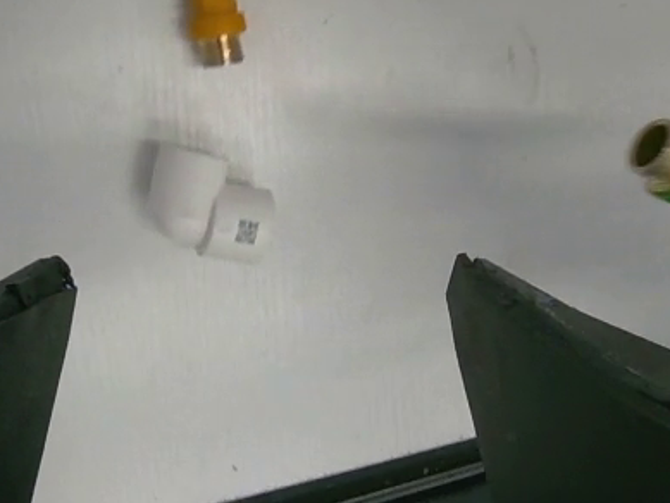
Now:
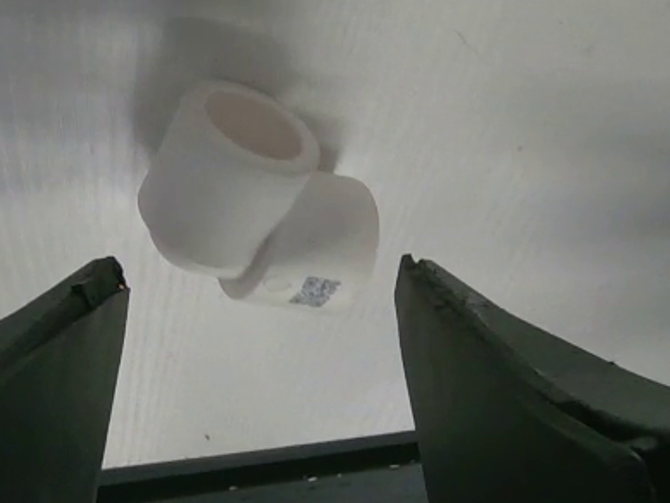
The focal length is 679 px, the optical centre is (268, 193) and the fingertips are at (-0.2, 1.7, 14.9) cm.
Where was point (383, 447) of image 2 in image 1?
[411, 476]
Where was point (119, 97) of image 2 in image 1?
[120, 183]
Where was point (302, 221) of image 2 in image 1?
[230, 191]
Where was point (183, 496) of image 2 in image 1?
out of view
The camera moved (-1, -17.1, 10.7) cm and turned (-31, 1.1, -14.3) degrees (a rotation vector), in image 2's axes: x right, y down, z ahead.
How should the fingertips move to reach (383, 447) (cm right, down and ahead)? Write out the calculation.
Same point in image 1: (411, 476)
Lens distortion: small
Without the rotation = (411, 476) rotated by (31, -1.1, 14.3) degrees = (363, 119)
Shift in y = 119 - 447 = -328 px
Pixels from centre = 119 - 193 = -74 px
Depth = (focal length * move down - pixels from centre * move ahead) / shift = (679 * (-17.1) - (-74) * 10.7) / (-328) = (-11610.9 - (-791.8)) / (-328) = -10819.1 / (-328) = 33.0 cm
Right of the camera = (x - centre x) * depth / focal length = (383 - 268) * 33.0 / 679 = 5.6 cm
Down from the camera = (y - centre y) * depth / focal length = (447 - 193) * 33.0 / 679 = 12.3 cm
From the fingertips = (right, down, depth) - fingertips = (5.6, 12.3, 33.0) - (-0.2, 1.7, 14.9) = (5.8, 10.6, 18.1) cm
Is that point where the fingertips would close? no
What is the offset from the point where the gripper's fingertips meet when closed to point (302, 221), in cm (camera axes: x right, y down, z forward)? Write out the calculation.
Same point in image 1: (230, 191)
Lens distortion: small
Without the rotation = (230, 191) rotated by (31, -1.1, 14.3) degrees = (263, -227)
Shift in y = -227 - 221 = -448 px
Pixels from centre = -227 - 193 = -420 px
Depth = (focal length * move down - pixels from centre * move ahead) / shift = (679 * (-17.1) - (-420) * 10.7) / (-448) = (-11610.9 - (-4494)) / (-448) = -7116.9 / (-448) = 15.9 cm
Right of the camera = (x - centre x) * depth / focal length = (302 - 268) * 15.9 / 679 = 0.8 cm
Down from the camera = (y - centre y) * depth / focal length = (221 - 193) * 15.9 / 679 = 0.7 cm
From the fingertips = (right, down, depth) - fingertips = (0.8, 0.7, 15.9) - (-0.2, 1.7, 14.9) = (1.0, -1.0, 1.0) cm
Is that point where the fingertips would close? maybe
